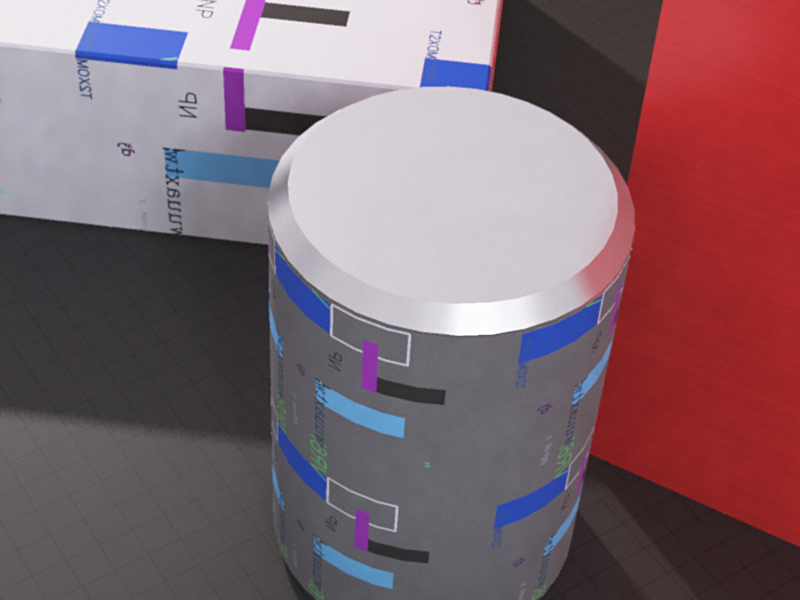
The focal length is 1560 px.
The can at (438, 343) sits 291 millimetres from the camera.
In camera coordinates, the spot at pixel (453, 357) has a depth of 293 millimetres.
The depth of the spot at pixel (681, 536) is 390 millimetres.
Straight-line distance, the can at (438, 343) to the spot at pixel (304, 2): 176 millimetres.
